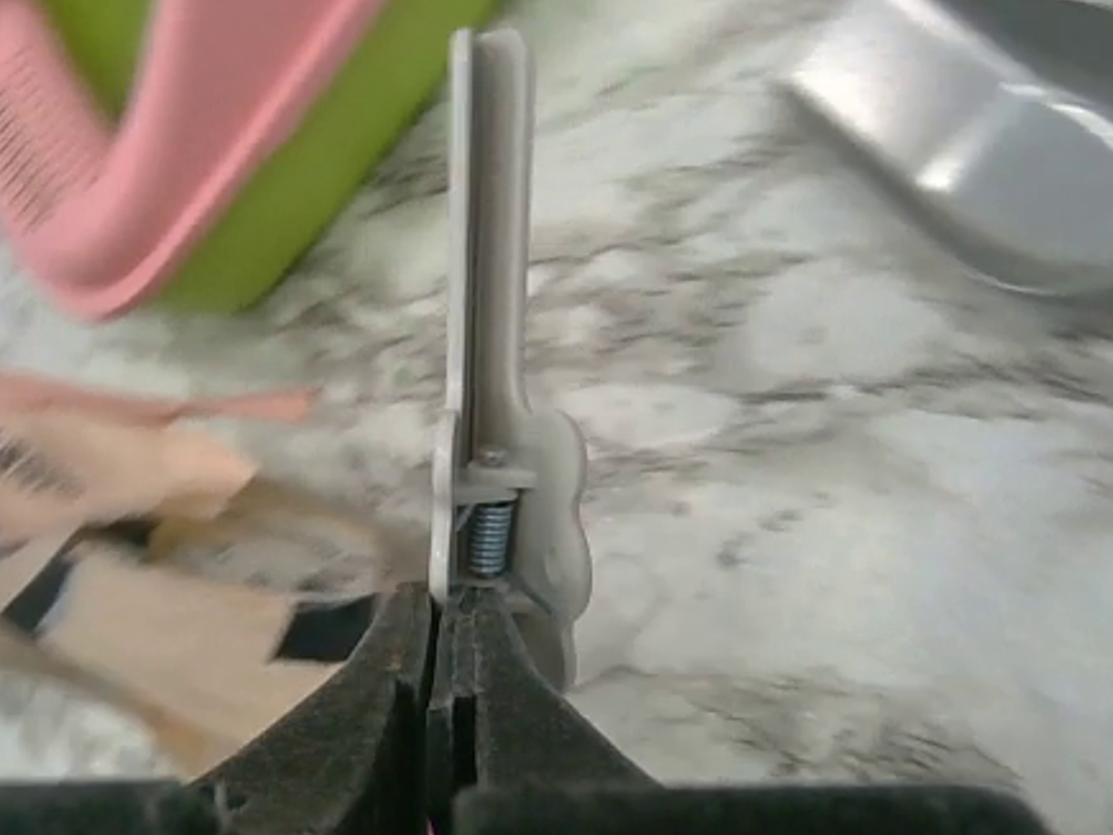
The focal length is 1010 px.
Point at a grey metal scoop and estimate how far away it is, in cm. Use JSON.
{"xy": [1058, 136], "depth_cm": 30.9}
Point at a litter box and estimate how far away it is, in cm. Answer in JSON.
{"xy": [195, 42], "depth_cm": 38.1}
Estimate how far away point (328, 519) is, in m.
0.356
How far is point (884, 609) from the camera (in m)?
0.313
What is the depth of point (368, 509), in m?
0.443
